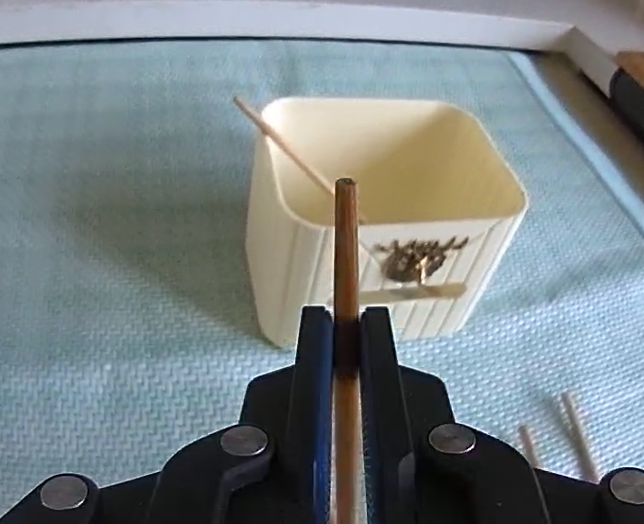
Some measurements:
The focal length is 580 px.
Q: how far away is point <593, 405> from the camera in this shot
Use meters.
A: About 0.413 m
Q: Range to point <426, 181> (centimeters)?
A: About 44.9 cm
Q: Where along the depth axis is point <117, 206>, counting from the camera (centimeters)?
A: About 47.4 cm
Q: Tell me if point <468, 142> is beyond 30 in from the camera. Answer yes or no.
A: No
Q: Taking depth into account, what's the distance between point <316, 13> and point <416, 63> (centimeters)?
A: About 14.3 cm
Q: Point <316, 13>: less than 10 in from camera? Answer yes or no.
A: No
